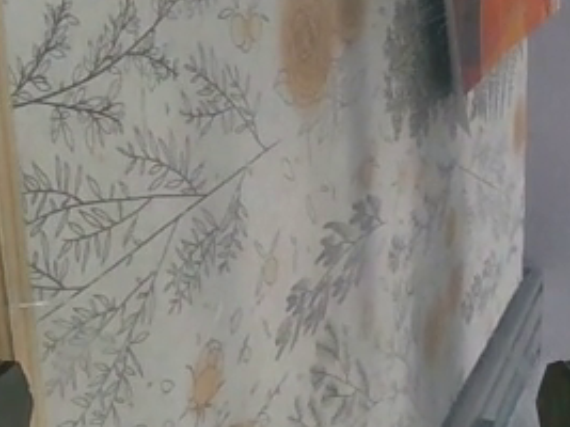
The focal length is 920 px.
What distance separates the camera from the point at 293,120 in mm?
301

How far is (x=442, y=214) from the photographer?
1.570 ft

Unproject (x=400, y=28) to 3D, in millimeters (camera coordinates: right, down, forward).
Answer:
(49, -78, 392)

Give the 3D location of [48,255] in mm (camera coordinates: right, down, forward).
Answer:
(-50, 9, 195)

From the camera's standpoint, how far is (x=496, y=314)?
0.62 meters

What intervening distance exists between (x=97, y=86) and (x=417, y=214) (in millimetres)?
253

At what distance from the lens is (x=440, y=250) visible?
1.569 ft

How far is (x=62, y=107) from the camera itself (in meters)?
0.20

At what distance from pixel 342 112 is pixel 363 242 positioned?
6.0 cm

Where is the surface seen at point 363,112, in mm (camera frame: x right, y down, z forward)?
(31, -39, 361)

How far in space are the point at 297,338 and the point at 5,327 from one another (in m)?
0.17

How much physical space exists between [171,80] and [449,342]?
1.055ft

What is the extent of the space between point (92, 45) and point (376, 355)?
23.3cm

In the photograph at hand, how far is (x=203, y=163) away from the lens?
251 mm

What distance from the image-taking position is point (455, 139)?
0.49 meters

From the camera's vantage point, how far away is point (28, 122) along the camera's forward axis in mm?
187

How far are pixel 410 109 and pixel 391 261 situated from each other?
0.07 metres

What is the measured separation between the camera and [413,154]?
42.4cm
